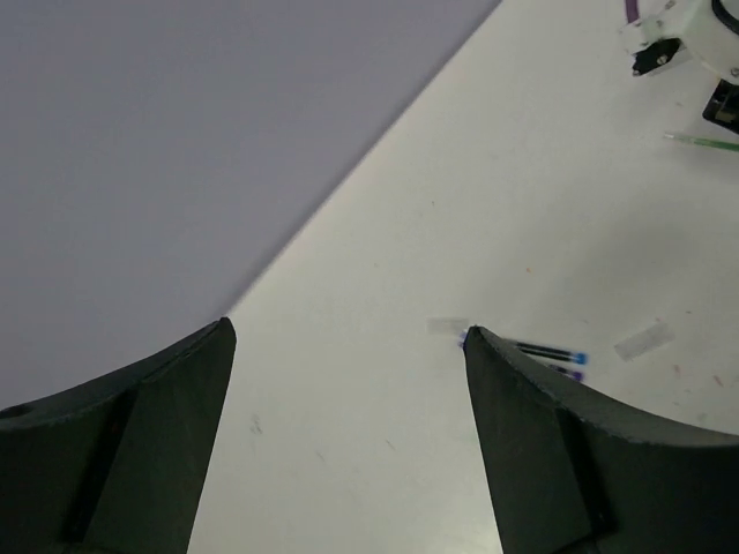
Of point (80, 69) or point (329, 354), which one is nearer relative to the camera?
point (80, 69)

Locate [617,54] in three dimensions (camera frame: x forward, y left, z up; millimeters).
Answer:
(490, -273, 247)

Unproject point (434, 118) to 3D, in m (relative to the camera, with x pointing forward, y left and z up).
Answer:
(0.596, -0.088, 0.214)

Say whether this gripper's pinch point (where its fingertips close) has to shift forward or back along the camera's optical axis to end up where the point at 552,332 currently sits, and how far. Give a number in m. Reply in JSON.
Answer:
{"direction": "forward", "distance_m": 0.266}

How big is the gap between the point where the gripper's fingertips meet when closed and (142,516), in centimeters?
7.7

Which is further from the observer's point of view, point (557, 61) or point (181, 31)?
point (557, 61)

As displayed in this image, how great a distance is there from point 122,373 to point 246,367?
20.61 inches

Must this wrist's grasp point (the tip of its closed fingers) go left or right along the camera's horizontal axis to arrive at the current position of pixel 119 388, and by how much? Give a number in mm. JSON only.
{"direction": "left", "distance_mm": 43}

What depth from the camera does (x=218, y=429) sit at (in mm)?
584

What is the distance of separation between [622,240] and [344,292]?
30.7 cm

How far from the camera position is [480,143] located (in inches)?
21.29

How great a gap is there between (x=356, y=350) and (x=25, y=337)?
385mm

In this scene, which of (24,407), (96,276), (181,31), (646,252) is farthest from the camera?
(96,276)

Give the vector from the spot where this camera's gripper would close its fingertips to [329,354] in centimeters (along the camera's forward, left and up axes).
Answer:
(38.9, 3.9, -7.1)

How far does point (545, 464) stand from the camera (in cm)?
8.3

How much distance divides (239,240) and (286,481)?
31.1 cm

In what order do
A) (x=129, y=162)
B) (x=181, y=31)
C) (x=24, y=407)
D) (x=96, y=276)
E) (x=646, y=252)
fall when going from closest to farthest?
(x=24, y=407) < (x=646, y=252) < (x=181, y=31) < (x=129, y=162) < (x=96, y=276)

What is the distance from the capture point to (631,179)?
1.413 feet

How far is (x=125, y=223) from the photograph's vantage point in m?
0.509

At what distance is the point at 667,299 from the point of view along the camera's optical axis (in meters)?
0.377

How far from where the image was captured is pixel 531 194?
480 millimetres

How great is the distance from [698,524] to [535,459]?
0.039m

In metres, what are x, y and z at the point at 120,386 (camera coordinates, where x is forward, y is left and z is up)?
(0.090, 0.050, -0.021)

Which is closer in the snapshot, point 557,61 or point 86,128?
point 86,128

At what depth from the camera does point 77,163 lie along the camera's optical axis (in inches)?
17.60

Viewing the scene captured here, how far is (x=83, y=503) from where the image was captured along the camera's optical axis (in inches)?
2.84

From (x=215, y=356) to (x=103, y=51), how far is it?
0.410 m
